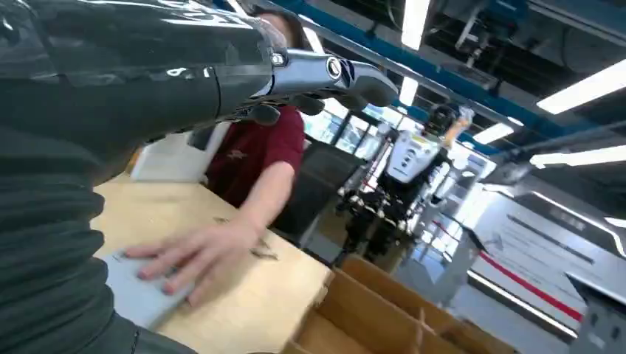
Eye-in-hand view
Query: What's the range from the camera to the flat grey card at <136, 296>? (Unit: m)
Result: around 0.290 m
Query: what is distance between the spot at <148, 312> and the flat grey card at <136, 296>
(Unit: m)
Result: around 0.022 m
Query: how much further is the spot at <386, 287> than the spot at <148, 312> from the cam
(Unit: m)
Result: around 0.054 m
